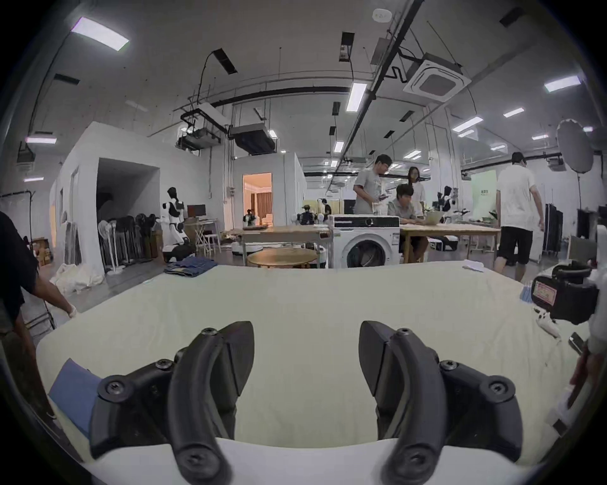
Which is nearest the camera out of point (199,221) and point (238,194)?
point (199,221)
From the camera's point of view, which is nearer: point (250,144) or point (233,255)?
point (233,255)
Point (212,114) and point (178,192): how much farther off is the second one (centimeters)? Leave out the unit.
111
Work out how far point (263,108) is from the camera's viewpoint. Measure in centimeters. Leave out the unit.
536
